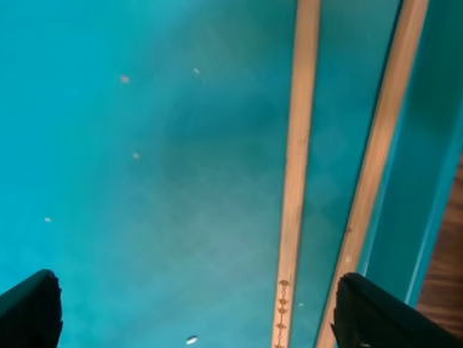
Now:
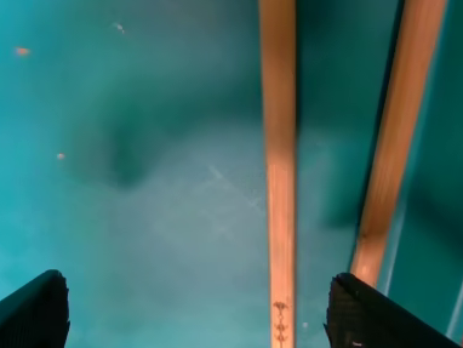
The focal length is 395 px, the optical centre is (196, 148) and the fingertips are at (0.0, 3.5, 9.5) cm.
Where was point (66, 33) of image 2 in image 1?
[156, 70]
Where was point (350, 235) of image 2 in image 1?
[340, 230]
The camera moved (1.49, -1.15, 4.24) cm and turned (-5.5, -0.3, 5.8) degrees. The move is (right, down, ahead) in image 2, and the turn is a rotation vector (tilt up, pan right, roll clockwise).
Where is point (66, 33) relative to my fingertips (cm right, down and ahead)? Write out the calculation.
Match in image 1: (156, 70)
Lens distortion: small
Without the rotation = (156, 70) rotated by (5.5, 0.3, -5.8) degrees = (147, 34)
Parallax in x = 147 - 66 = 81 px
Pixels from centre = 147 - 196 = -49 px
Depth = (focal length × move right - pixels from centre × move ahead) / parallax = (395 × 1.49 - (-49) × 4.24) / 81 = (588.55 - (-207.76)) / 81 = 796.31 / 81 = 9.8 cm
Right of the camera = (x - centre x) × depth / focal length = (66 - 196) × 9.8 / 395 = -3.2 cm
Down from the camera = (y - centre y) × depth / focal length = (33 - 148) × 9.8 / 395 = -2.9 cm
From the fingertips = (right, down, depth) - fingertips = (-3.2, -2.9, 9.8) - (0.0, 3.5, 9.5) = (-3.2, -6.4, 0.3) cm
Would the fingertips close on that exact spot? no
